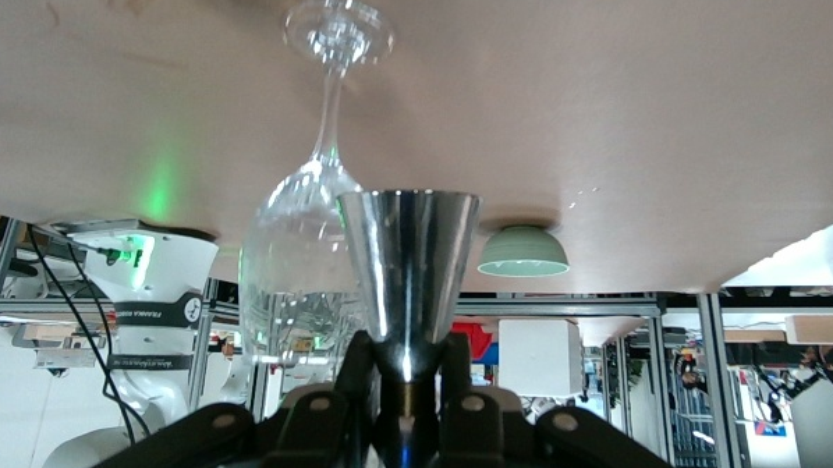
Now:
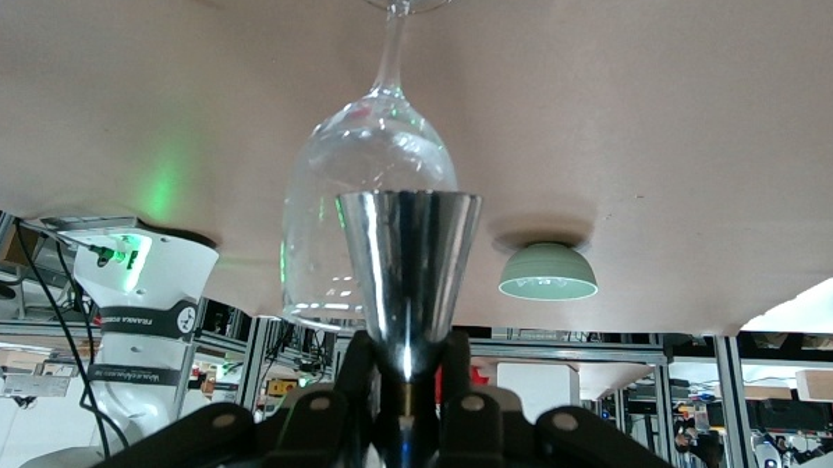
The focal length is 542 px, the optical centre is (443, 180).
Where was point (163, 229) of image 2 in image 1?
[165, 228]
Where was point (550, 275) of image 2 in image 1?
[524, 258]
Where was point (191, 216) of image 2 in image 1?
[189, 217]
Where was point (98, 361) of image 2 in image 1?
[115, 351]
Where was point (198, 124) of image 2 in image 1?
[181, 150]
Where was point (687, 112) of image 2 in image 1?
[622, 127]
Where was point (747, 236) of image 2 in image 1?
[705, 215]
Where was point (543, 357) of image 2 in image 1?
[543, 313]
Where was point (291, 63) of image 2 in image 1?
[255, 104]
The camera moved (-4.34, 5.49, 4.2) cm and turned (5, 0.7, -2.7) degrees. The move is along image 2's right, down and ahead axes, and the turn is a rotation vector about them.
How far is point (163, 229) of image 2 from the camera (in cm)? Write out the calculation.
In image 1: (165, 228)
Lens distortion: small
Without the rotation = (165, 228) rotated by (-5, -0.7, 2.7) degrees = (150, 263)
Shift in y = 263 - 229 = 34 px
Pixels from centre = 263 - 180 = 83 px
Depth = (focal length * move down - pixels from centre * move ahead) / shift = (542 * 5.49 - 83 * 4.2) / 34 = (2975.58 - 348.6) / 34 = 2626.98 / 34 = 77.3 cm
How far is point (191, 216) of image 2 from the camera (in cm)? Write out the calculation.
In image 1: (189, 217)
Lens distortion: small
Without the rotation = (189, 217) rotated by (-5, -0.7, 2.7) degrees = (176, 253)
Shift in y = 253 - 216 = 37 px
Pixels from centre = 253 - 180 = 73 px
Depth = (focal length * move down - pixels from centre * move ahead) / shift = (542 * 5.49 - 73 * 4.2) / 37 = (2975.58 - 306.6) / 37 = 2668.98 / 37 = 72.1 cm
